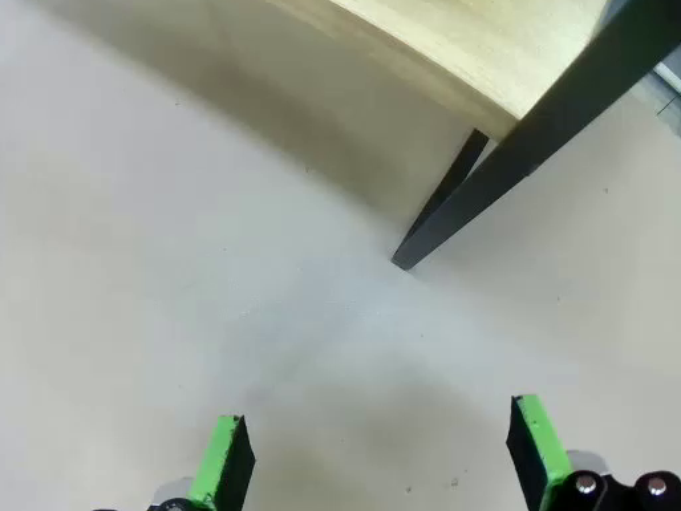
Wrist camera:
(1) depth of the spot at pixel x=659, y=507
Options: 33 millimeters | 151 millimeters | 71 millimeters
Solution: 71 millimeters
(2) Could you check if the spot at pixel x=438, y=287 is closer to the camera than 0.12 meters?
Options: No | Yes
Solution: No
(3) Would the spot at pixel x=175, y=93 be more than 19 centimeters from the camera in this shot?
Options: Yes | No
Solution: Yes
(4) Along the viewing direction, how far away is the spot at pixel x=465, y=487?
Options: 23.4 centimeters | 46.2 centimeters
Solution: 23.4 centimeters
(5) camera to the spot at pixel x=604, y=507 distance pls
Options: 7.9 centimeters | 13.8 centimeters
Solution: 7.9 centimeters
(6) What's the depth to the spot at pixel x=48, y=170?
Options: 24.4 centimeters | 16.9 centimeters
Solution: 24.4 centimeters
